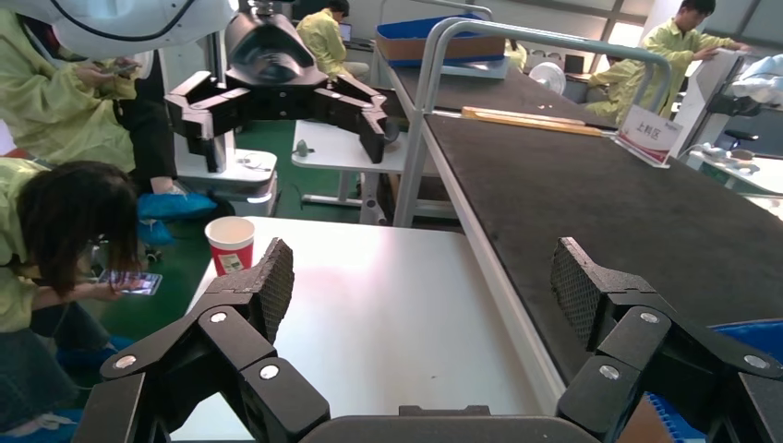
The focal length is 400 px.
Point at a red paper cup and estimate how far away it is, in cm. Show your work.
Pixel: (229, 231)
Opposite edges: (212, 249), (253, 237)
Size in the image = √((253 − 212)² + (249 − 237)²) = 43 px
True size ≈ 8.0 cm
Depth = focal length × true size ÷ size in the image = 400 × 8.0 ÷ 43 = 74.4 cm
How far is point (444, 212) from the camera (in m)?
1.374
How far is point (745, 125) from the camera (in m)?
4.268
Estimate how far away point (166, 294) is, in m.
2.159
